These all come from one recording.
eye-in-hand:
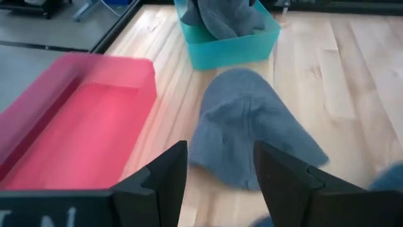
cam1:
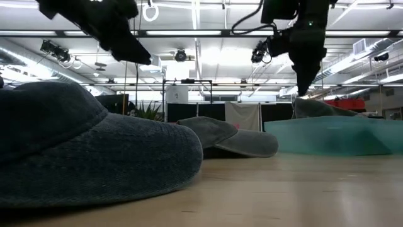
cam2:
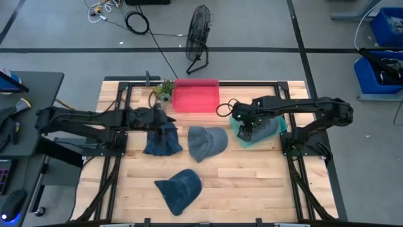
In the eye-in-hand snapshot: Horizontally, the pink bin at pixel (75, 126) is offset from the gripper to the left.
